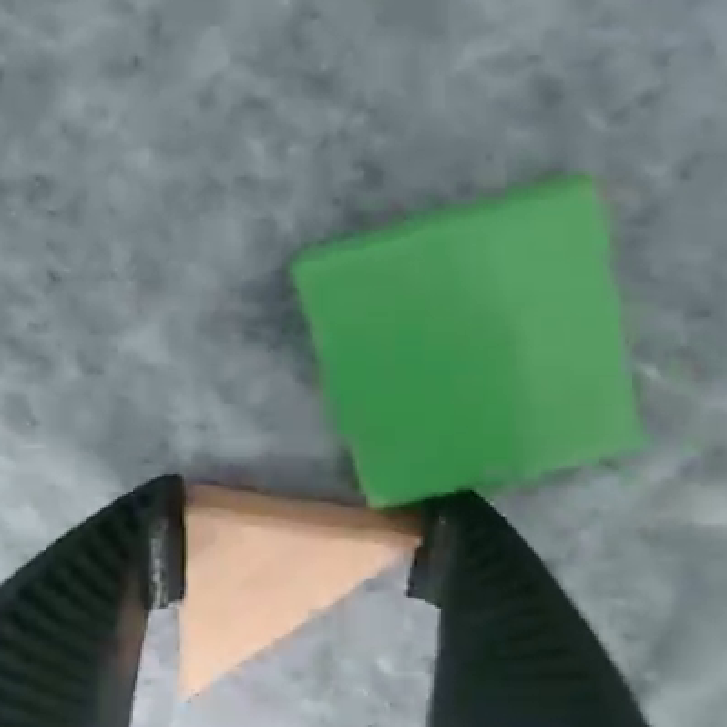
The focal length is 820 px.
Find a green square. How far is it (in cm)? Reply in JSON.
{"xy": [465, 325], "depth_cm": 9.4}
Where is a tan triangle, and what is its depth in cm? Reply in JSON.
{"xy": [272, 562], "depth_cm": 11.3}
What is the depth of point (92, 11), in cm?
9.1
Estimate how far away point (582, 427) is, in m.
0.097
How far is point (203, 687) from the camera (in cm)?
12.5
